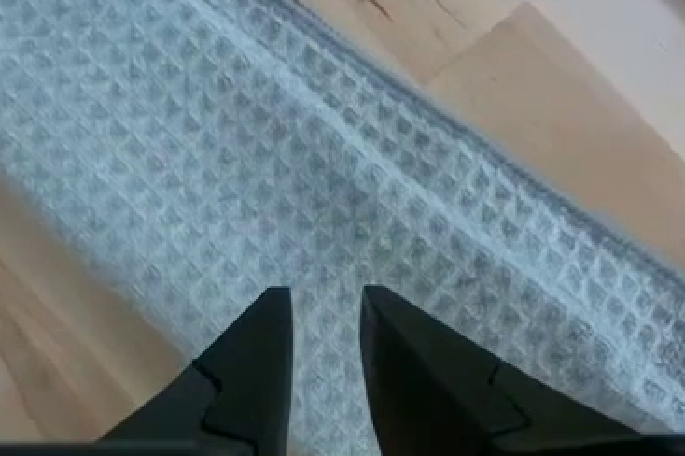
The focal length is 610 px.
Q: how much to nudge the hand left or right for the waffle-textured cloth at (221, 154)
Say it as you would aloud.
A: left: three centimetres
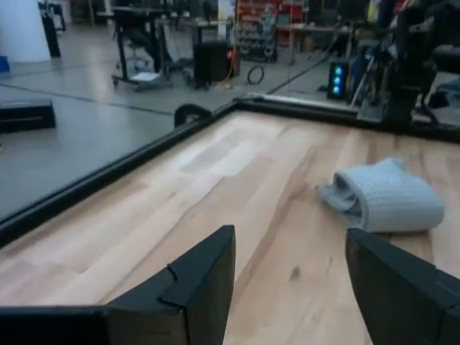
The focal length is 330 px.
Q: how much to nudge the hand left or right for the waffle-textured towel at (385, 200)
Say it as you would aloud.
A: right: ten centimetres
